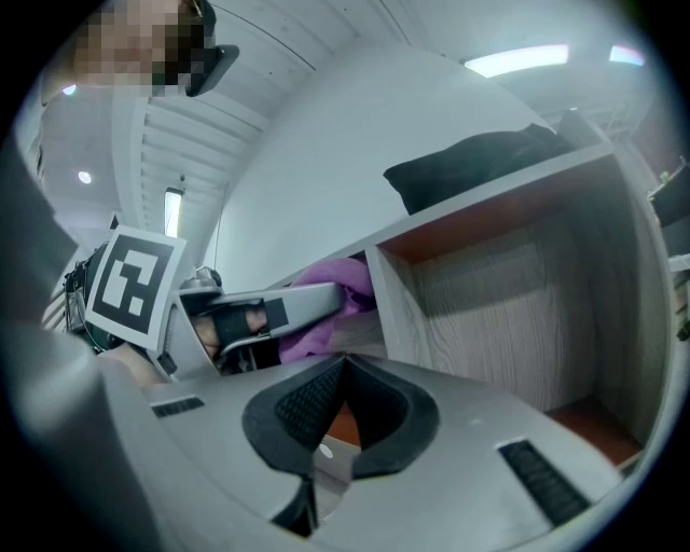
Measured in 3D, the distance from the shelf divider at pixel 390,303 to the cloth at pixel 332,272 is 60 mm.
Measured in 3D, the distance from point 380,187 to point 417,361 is 311 mm.
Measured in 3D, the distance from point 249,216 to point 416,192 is 891 mm.
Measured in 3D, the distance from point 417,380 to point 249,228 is 919 mm.
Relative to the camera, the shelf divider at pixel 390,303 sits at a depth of 132 mm.
